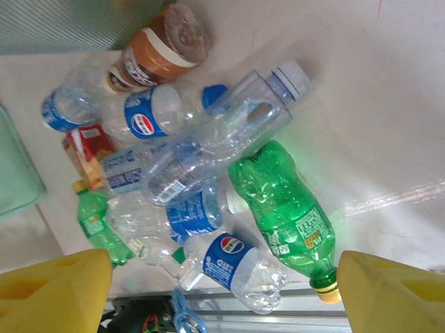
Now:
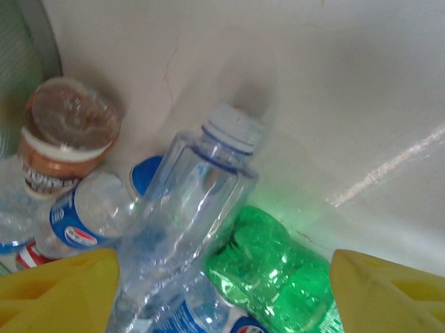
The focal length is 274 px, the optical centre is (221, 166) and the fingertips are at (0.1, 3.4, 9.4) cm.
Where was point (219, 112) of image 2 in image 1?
[288, 63]
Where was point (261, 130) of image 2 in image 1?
[308, 86]
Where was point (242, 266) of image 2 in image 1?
[253, 179]
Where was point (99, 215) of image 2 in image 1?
[166, 112]
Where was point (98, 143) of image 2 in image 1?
[192, 59]
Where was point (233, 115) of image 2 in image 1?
[296, 68]
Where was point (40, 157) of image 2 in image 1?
[151, 52]
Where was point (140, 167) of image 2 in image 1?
[210, 88]
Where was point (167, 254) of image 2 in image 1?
[219, 141]
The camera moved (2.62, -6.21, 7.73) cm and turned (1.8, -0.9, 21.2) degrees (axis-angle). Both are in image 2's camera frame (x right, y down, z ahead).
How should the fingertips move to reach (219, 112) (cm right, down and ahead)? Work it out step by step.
In image 1: (288, 63)
Lens distortion: small
Corrected for the turn = (288, 63) rotated by (-1.8, 0.9, -21.2) degrees = (252, 54)
Disparity in y = 54 − 112 = -58 px
Pixels from centre = 54 − 166 = -112 px
Depth = (focal length × move down − pixels from centre × move ahead) / disparity = (274 × (-6.21) − (-112) × 7.73) / (-58) = (-1701.54 − (-865.76)) / (-58) = -835.78 / (-58) = 14.4 cm
Right of the camera = (x − centre x) × depth / focal length = (219 − 221) × 14.4 / 274 = -0.1 cm
Down from the camera = (y − centre y) × depth / focal length = (112 − 166) × 14.4 / 274 = -2.8 cm
Offset = (right, down, depth) − fingertips = (-0.1, -2.8, 14.4) − (0.1, 3.4, 9.4) = (-0.2, -6.2, 5.0) cm
If I closed now, would that point be between the fingertips? no
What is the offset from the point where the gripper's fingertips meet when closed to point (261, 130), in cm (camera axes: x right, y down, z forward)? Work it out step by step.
In image 1: (308, 86)
Lens distortion: small
Corrected for the turn = (308, 86) rotated by (-1.8, 0.9, -21.2) degrees = (279, 68)
Disparity in y = 68 − 130 = -62 px
Pixels from centre = 68 − 166 = -98 px
Depth = (focal length × move down − pixels from centre × move ahead) / disparity = (274 × (-6.21) − (-98) × 7.73) / (-62) = (-1701.54 − (-757.54)) / (-62) = -944 / (-62) = 15.2 cm
Right of the camera = (x − centre x) × depth / focal length = (261 − 221) × 15.2 / 274 = 2.2 cm
Down from the camera = (y − centre y) × depth / focal length = (130 − 166) × 15.2 / 274 = -2.0 cm
Offset = (right, down, depth) − fingertips = (2.2, -2.0, 15.2) − (0.1, 3.4, 9.4) = (2.1, -5.4, 5.8) cm
If I closed now, would that point be between the fingertips? no
